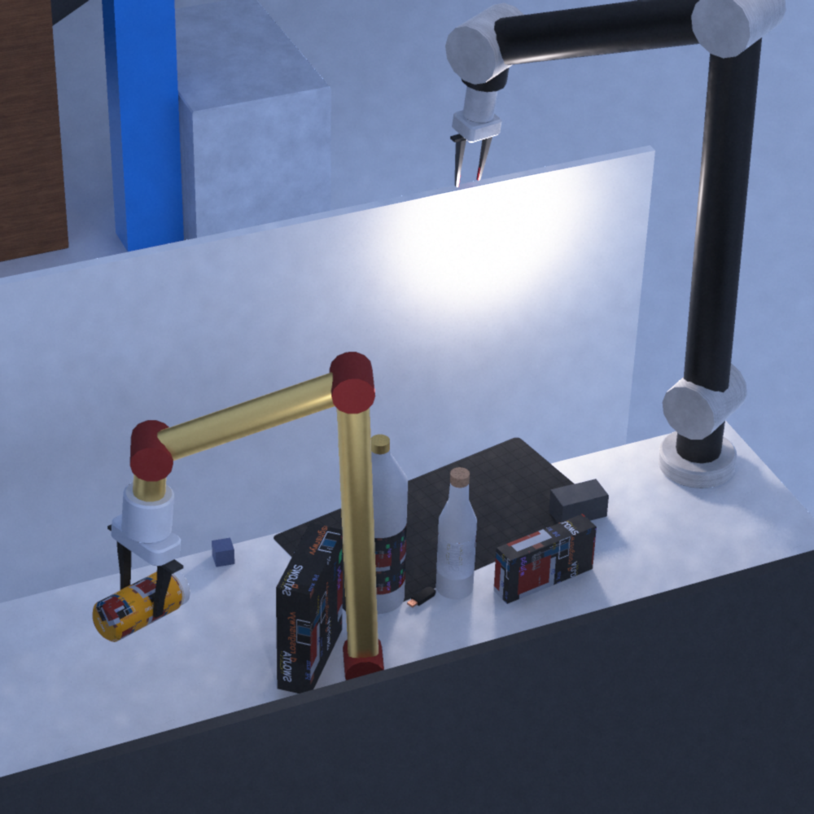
The distance between the lens and the jar located at 137,606 is 3.23 m.
From point 428,604 to the box located at 544,558 it is 0.20 m.
The straight-line distance between the jar located at 137,606 and point 724,221 is 1.13 m.
Between point 683,457 and the bottle located at 457,540, the distance is 0.53 m.
